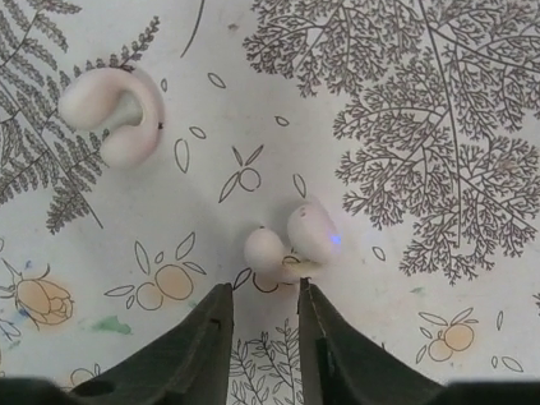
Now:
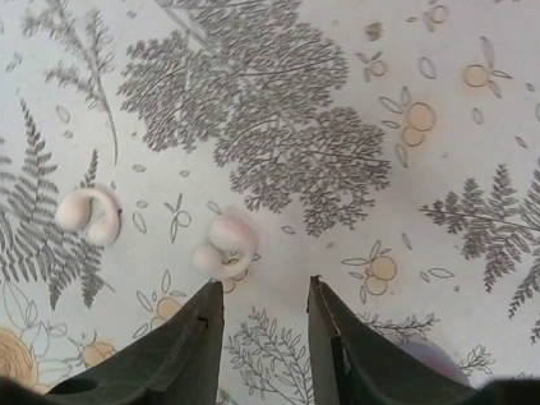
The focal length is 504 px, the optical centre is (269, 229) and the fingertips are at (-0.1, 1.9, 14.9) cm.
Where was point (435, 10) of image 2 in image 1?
out of view
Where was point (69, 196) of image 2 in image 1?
[95, 75]
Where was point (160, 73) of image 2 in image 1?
out of view
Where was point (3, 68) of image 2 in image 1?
out of view
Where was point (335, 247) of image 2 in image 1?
[421, 294]
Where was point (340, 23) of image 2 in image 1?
out of view
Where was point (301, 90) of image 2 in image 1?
[494, 94]
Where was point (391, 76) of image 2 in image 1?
out of view
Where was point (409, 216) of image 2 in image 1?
[518, 297]
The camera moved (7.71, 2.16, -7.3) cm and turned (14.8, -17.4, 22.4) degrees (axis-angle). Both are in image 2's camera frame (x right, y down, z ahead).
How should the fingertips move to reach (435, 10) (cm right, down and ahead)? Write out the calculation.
Same point in image 1: out of view, so can't triangulate
Estimated depth ≈ 18.3 cm
Right of the camera = (x − centre x) × depth ÷ focal length = (435 − 269) × 18.3 ÷ 504 = 6.0 cm
Down from the camera = (y − centre y) × depth ÷ focal length = (10 − 229) × 18.3 ÷ 504 = -8.0 cm
Offset = (right, down, depth) − fingertips = (6.0, -8.0, 18.3) − (-0.1, 1.9, 14.9) = (6.1, -9.9, 3.4) cm
If I closed now, would that point be between the fingertips? no
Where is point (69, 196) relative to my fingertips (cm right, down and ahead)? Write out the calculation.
Same point in image 1: (95, 75)
Lens distortion: small
Corrected for the turn = (95, 75) rotated by (-14.8, 17.4, -22.4) degrees = (238, 255)
Disparity in x = 238 − 69 = 169 px
Pixels from centre = 238 − 269 = -31 px
Depth = (focal length × move right − pixels from centre × move ahead) ÷ disparity = (504 × 7.71 − (-31) × (-7.3)) ÷ 169 = (3885.84 − 226.3) ÷ 169 = 3659.54 ÷ 169 = 21.7 cm
Right of the camera = (x − centre x) × depth ÷ focal length = (69 − 269) × 21.7 ÷ 504 = -8.6 cm
Down from the camera = (y − centre y) × depth ÷ focal length = (196 − 229) × 21.7 ÷ 504 = -1.4 cm
Offset = (right, down, depth) − fingertips = (-8.6, -1.4, 21.7) − (-0.1, 1.9, 14.9) = (-8.5, -3.3, 6.8) cm
If I closed now, would that point be between the fingertips? no
